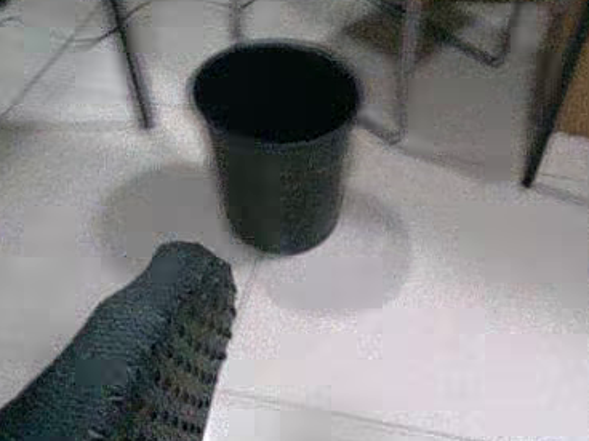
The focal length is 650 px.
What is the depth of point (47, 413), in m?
0.06
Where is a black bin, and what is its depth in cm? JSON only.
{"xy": [280, 190], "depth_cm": 86.1}
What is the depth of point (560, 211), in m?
1.03
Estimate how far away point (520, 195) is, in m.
1.05
